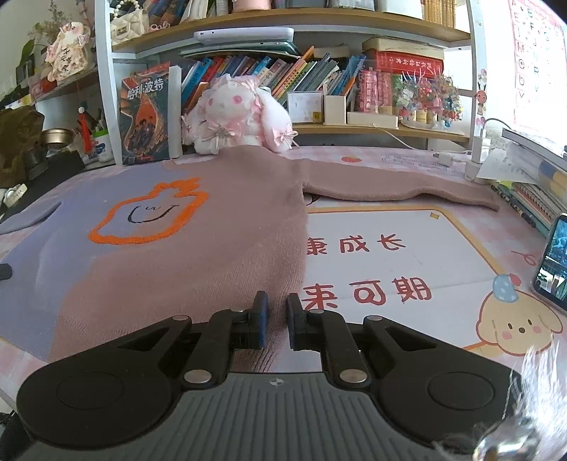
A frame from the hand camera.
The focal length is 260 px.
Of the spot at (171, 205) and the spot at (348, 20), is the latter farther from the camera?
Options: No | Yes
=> Yes
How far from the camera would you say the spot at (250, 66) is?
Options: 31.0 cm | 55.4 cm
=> 55.4 cm
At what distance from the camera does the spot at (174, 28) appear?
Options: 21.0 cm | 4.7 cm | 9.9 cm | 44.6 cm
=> 44.6 cm
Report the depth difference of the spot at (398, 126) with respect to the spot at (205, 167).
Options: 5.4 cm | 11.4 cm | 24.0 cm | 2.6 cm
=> 11.4 cm
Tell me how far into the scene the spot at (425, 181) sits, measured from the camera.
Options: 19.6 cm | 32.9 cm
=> 32.9 cm
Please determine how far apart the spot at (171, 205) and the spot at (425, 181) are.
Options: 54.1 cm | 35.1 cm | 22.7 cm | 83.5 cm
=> 35.1 cm
